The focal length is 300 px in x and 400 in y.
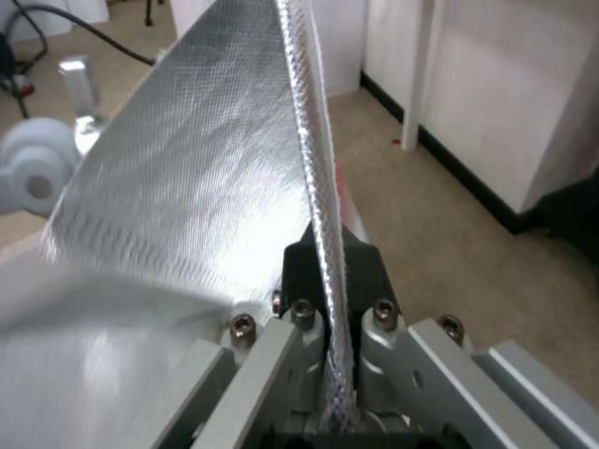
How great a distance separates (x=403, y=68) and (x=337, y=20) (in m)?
0.324

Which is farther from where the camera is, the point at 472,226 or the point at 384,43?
the point at 384,43

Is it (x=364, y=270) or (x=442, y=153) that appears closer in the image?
(x=364, y=270)

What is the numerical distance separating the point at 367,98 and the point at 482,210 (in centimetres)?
67.9

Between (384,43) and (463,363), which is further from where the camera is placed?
(384,43)

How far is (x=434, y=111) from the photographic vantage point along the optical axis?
1094 mm

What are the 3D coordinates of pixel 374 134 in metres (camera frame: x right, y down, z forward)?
(0.305, -0.286, 1.245)

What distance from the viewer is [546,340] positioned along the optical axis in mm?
696

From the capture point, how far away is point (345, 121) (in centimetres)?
131.8

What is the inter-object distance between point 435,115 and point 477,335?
634mm

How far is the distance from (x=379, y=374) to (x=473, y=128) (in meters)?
1.043

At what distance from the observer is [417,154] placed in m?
1.141

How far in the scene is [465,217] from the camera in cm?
94.1

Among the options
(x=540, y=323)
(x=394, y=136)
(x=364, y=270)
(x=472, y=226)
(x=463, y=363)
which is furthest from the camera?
(x=394, y=136)

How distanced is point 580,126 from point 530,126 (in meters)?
0.112

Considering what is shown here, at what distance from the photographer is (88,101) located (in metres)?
0.363

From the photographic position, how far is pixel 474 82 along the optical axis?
0.911 m

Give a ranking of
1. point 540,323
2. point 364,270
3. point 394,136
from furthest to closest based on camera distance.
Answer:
point 394,136 → point 540,323 → point 364,270

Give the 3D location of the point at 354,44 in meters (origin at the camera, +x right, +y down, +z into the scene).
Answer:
(0.243, -0.626, 1.375)

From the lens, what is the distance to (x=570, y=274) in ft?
2.619

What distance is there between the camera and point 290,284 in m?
0.103

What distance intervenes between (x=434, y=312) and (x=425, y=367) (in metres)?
0.749

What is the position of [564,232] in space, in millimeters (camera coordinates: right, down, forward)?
(712, 13, 806)
